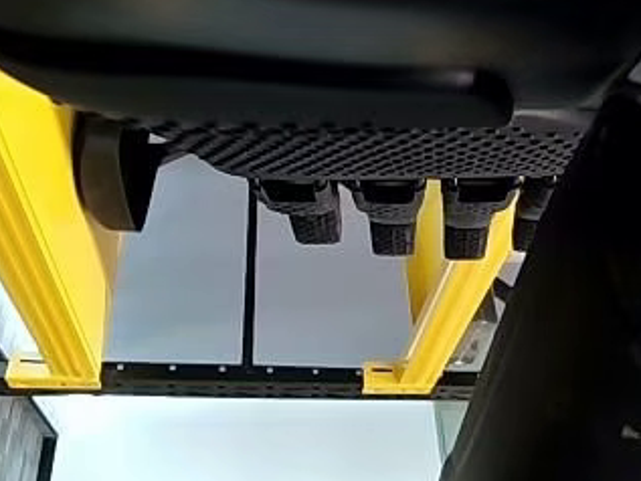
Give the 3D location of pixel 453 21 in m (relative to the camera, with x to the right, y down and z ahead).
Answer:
(0.011, -0.018, 0.052)

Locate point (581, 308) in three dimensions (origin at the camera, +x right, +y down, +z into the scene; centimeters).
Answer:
(2.6, 0.7, 5.8)

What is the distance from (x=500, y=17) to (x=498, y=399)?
0.041 metres

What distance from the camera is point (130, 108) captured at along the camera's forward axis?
0.069 meters

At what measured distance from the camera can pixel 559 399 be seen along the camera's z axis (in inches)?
2.38

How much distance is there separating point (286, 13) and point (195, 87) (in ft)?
0.044

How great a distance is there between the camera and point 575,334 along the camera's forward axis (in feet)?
0.192

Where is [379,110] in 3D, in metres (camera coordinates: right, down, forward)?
(0.006, -0.013, 0.062)

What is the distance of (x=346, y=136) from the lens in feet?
0.246

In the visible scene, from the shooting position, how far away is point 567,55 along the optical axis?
5.3 cm

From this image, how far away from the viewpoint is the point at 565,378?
0.196 ft

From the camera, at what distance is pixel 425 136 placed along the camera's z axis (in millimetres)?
74

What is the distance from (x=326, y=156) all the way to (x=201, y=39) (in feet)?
0.090

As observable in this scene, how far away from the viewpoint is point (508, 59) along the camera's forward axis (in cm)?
5.4

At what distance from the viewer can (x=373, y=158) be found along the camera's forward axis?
8.2 cm
